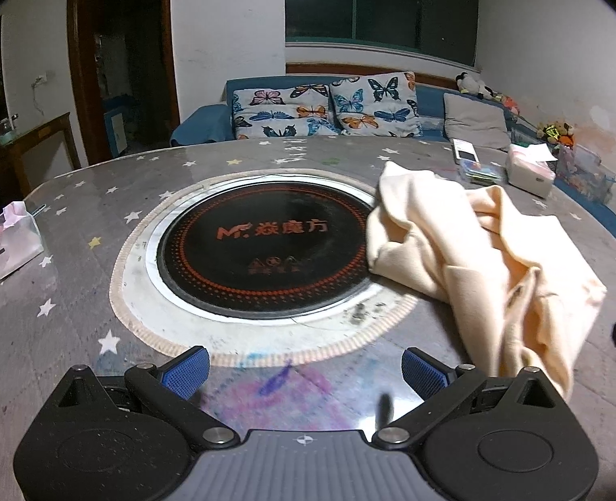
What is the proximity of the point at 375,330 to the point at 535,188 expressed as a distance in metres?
0.454

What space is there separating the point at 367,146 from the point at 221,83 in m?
1.785

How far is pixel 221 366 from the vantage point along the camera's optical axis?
0.576ft

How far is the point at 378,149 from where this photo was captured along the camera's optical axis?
0.522 m

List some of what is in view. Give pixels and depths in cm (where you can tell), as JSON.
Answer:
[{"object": "garment", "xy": [474, 259], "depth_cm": 19.7}, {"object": "pink tissue pack", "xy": [14, 239]}, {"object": "cooktop", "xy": [264, 251], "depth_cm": 27.9}]

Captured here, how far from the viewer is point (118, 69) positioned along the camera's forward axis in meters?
2.744

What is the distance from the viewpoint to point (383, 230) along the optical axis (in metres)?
0.294

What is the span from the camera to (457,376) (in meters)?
0.094

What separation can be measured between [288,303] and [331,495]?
187mm

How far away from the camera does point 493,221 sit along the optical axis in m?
0.291

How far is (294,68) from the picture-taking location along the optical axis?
6.445ft

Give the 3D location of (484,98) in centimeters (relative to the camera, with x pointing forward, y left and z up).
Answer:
(198.1, -147.6, 132.0)

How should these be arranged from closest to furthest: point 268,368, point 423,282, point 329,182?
point 268,368, point 423,282, point 329,182

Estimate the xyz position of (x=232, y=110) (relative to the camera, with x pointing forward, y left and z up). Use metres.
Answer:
(1.741, 0.476, 0.905)

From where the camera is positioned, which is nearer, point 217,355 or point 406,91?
point 217,355

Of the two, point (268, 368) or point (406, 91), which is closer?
point (268, 368)

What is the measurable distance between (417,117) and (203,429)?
87.07 inches

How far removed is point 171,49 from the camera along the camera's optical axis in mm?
1597
